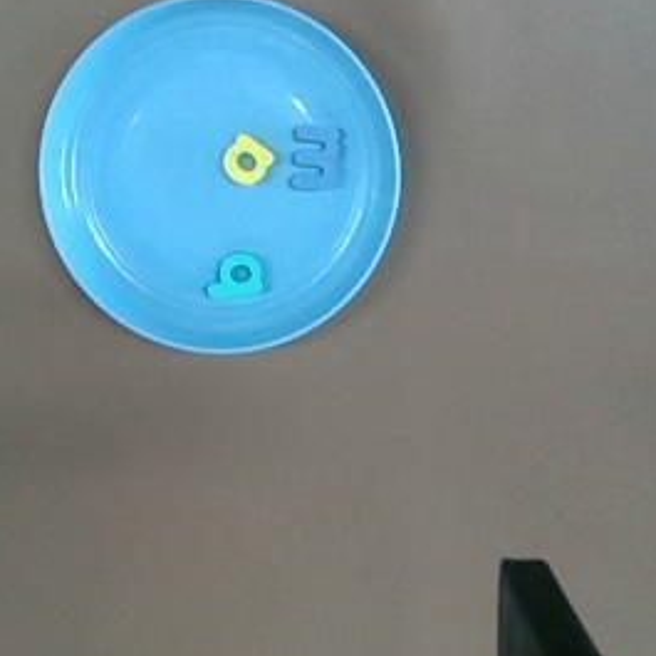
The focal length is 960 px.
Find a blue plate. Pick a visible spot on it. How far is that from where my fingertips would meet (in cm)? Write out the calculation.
Where the fingertips would meet: pixel (219, 581), depth: about 16.4 cm
Blue plate: pixel (219, 144), depth: about 54.1 cm
Ahead = object depth - fingertip depth = 54.1 - 16.4 = 37.7 cm
Right of the fingertips: about -2.4 cm
Down from the fingertips: about -10.4 cm
Straight-line distance = sqrt(ahead^2 + right^2 + down^2) = sqrt(37.7^2 + (-2.4)^2 + (-10.4)^2) = 39.2 cm
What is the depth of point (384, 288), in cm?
55.3
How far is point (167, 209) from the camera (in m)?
0.55
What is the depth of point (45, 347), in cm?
56.2
